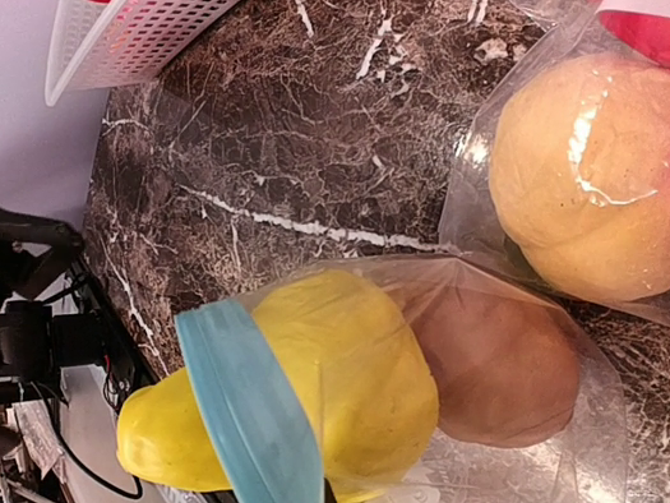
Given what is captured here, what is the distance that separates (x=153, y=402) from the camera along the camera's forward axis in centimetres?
9.2

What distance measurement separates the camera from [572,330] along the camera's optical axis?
6.16 inches

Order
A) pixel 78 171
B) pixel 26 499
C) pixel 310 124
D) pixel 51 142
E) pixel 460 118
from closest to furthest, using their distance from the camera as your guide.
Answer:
pixel 460 118 → pixel 310 124 → pixel 51 142 → pixel 78 171 → pixel 26 499

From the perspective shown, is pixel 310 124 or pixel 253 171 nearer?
pixel 310 124

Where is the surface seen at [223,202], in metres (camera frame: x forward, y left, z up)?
(0.314, 0.081, 0.037)

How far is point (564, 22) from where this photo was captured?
0.516 ft

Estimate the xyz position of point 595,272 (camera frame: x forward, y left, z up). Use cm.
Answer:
(10.2, -6.9, -0.5)

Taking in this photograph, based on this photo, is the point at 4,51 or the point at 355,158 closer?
the point at 355,158

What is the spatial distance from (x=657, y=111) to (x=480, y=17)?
5.13 inches

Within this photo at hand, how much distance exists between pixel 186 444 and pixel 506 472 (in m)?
0.152

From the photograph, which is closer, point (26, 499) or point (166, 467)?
point (166, 467)

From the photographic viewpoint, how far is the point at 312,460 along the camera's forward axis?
75 millimetres

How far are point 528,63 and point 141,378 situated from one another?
43.0 cm

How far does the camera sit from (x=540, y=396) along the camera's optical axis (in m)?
0.123

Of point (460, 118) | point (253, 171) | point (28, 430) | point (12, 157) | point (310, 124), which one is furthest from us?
point (28, 430)

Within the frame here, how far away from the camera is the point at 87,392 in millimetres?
539

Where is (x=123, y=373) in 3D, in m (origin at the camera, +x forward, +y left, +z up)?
(0.423, 0.229, -0.131)

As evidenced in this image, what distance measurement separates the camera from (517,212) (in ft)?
0.378

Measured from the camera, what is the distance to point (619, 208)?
90 millimetres

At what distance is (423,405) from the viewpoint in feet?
0.317

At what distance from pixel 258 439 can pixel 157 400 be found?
0.034 meters

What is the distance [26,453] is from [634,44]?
1465 mm

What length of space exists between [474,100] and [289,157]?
4.84 inches
